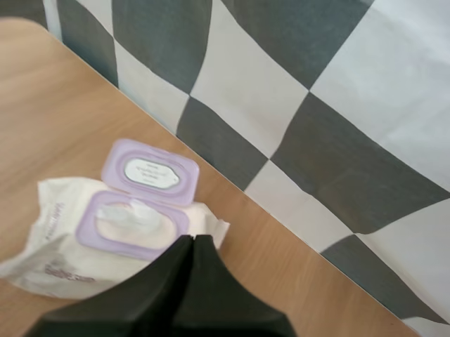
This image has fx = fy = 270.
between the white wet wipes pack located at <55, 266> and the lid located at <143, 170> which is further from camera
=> the lid
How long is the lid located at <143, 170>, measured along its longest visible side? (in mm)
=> around 112 mm
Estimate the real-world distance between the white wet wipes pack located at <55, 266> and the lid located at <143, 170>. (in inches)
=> around 5.4 in
